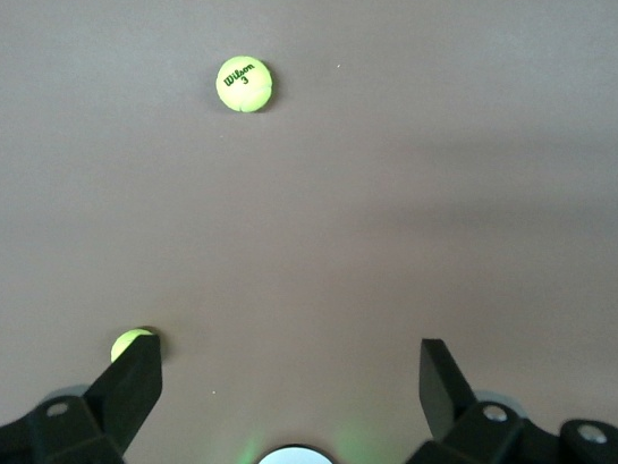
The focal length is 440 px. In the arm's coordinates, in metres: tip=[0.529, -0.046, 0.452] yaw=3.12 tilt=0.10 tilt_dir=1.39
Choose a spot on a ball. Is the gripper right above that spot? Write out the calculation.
Ball: pixel (243, 77)
Going straight down, the gripper lands at: (316, 180)
Offset right in the picture ≈ -0.084 m
Offset up in the picture ≈ 0.135 m
Picture right, in the arm's axes = (cos(yaw), sin(yaw)) = (cos(3.12), sin(3.12)) = (-1.000, 0.022)
Picture up, in the arm's axes = (-sin(yaw), cos(yaw)) = (-0.022, -1.000)
Move = offset right × picture right + offset up × picture up = -0.084 × (-1.000, 0.022) + 0.135 × (-0.022, -1.000) = (0.081, -0.137) m
Goal = tip + move = (0.529, -0.046) + (0.081, -0.137) = (0.610, -0.183) m
Distance to move = √(0.081² + (-0.137)²) = 0.159 m
Lined up (within 0.02 m)? 0.159 ≥ 0.02, so no
